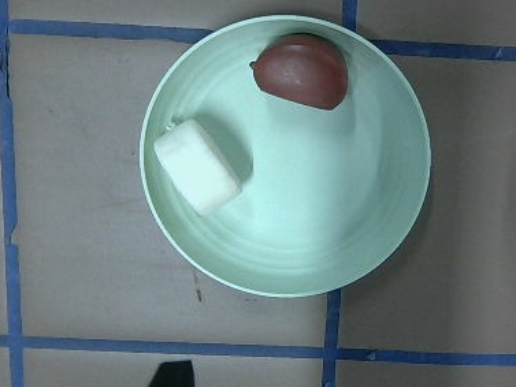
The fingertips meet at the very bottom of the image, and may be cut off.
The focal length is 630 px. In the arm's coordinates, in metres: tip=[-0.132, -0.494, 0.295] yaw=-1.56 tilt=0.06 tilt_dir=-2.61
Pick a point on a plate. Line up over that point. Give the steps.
Plate: at (336, 179)
Going straight down, the gripper lands at: (342, 158)
Error right in the picture ≈ -0.005 m
Error up in the picture ≈ -0.015 m
Picture right, in the arm's axes = (cos(yaw), sin(yaw)) = (cos(-1.56), sin(-1.56)) = (0.011, -1.000)
Picture up, in the arm's axes = (-sin(yaw), cos(yaw)) = (1.000, 0.011)
Move = error right · picture right + error up · picture up = -0.005 · (0.011, -1.000) + (-0.015) · (1.000, 0.011) = (-0.015, 0.005) m
New position = tip + move = (-0.132, -0.494) + (-0.015, 0.005) = (-0.147, -0.489) m
Length of the move = √((-0.015)² + 0.005²) = 0.016 m
Lined up already (within 0.02 m)? 0.016 < 0.02, so yes
